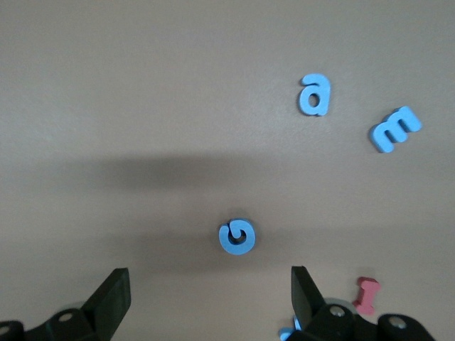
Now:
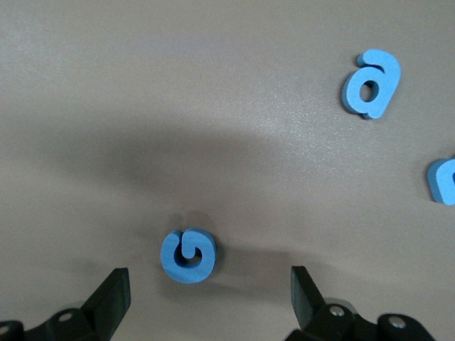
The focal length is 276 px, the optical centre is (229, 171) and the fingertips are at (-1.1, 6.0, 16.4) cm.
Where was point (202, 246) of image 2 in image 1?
[244, 228]
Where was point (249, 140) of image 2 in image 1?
[250, 152]
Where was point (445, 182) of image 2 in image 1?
[381, 138]
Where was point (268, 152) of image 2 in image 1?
[265, 156]
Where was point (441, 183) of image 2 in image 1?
[379, 140]
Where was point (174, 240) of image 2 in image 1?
[226, 229]
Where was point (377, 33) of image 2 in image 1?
[307, 62]
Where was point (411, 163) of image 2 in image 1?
[357, 133]
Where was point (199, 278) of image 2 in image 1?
[248, 249]
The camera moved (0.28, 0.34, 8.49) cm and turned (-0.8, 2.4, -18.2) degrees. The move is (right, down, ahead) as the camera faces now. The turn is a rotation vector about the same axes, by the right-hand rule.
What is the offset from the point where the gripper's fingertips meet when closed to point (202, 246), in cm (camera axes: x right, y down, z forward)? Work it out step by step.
Same point in image 1: (244, 228)
Lens distortion: small
Without the rotation = (244, 228) rotated by (0.8, -2.4, 18.2) degrees = (215, 224)
Shift in y = 224 - 246 = -22 px
Pixels from centre = 224 - 171 = 53 px
Depth = (focal length · move down - pixels from centre · move ahead) / shift = (276 · 0.34 - 53 · 8.49) / (-22) = (93.84 - 449.97) / (-22) = -356.13 / (-22) = 16.2 cm
Right of the camera = (x - centre x) · depth / focal length = (202 - 229) · 16.2 / 276 = -1.6 cm
Down from the camera = (y - centre y) · depth / focal length = (246 - 171) · 16.2 / 276 = 4.4 cm
From the fingertips = (right, down, depth) - fingertips = (-1.6, 4.4, 16.2) - (-1.1, 6.0, 16.4) = (-0.5, -1.6, -0.2) cm
Between the fingers? maybe
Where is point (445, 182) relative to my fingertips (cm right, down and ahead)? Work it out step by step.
Same point in image 1: (381, 138)
Lens distortion: small
Without the rotation = (381, 138) rotated by (0.8, -2.4, 18.2) degrees = (370, 181)
Shift in x = 370 - 445 = -75 px
Pixels from centre = 370 - 229 = 141 px
Depth = (focal length · move right - pixels from centre · move ahead) / shift = (276 · 0.28 - 141 · 8.49) / (-75) = (77.28 - 1197.09) / (-75) = -1119.81 / (-75) = 14.9 cm
Right of the camera = (x - centre x) · depth / focal length = (445 - 229) · 14.9 / 276 = 11.7 cm
Down from the camera = (y - centre y) · depth / focal length = (182 - 171) · 14.9 / 276 = 0.6 cm
From the fingertips = (right, down, depth) - fingertips = (11.7, 0.6, 14.9) - (-1.1, 6.0, 16.4) = (12.8, -5.4, -1.5) cm
Between the fingers? no
